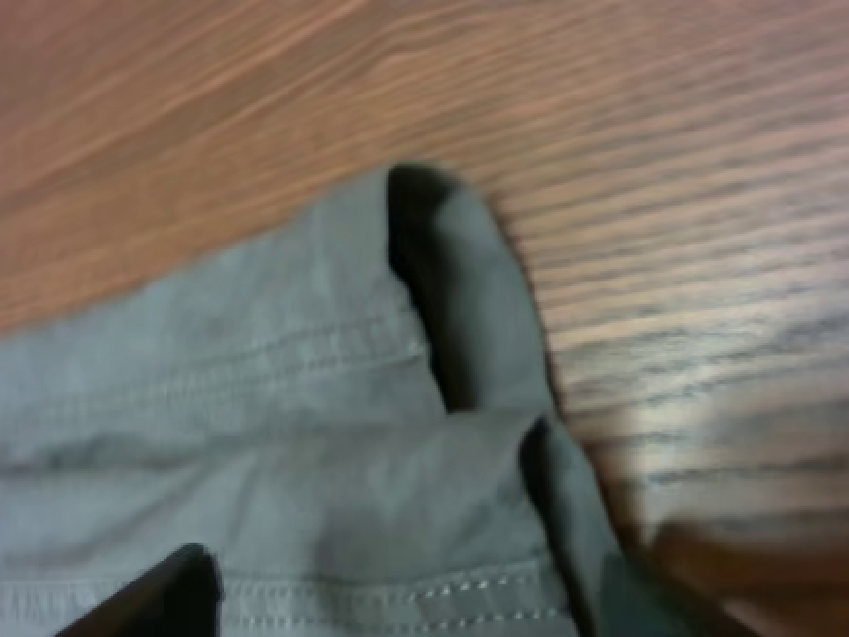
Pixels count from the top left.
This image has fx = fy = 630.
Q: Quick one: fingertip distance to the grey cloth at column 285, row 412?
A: 7.3 cm
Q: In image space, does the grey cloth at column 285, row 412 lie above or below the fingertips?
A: above
